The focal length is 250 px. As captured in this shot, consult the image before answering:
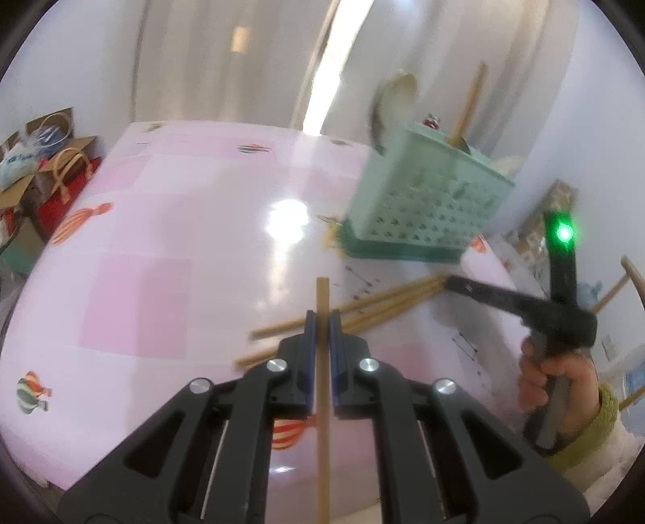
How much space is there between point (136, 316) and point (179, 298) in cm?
3.9

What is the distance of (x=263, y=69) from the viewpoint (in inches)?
31.69

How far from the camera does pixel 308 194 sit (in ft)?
1.049

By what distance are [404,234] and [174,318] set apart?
236mm

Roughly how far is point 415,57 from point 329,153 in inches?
36.48

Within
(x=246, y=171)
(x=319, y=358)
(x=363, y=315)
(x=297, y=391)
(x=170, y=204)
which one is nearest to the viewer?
(x=297, y=391)

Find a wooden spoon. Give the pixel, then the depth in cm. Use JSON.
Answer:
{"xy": [468, 104], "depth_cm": 15.1}

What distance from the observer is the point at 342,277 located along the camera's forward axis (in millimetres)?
232

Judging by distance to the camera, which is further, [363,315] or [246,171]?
[246,171]

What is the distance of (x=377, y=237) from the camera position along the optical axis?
25.6 cm

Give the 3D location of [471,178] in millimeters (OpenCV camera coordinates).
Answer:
(155, -83, 216)

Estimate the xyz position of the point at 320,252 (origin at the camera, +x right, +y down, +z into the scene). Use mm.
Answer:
(-3, -5, 247)

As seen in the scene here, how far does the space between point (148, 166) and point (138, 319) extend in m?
0.242

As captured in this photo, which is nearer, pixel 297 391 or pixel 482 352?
pixel 297 391

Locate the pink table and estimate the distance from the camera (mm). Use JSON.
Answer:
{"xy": [161, 241], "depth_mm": 194}

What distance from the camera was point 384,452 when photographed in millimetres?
43

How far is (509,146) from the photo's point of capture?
1069mm

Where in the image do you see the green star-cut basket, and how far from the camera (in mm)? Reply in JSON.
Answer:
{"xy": [427, 209], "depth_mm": 239}

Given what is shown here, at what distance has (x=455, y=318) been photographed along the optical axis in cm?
23.5

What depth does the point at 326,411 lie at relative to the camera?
99mm
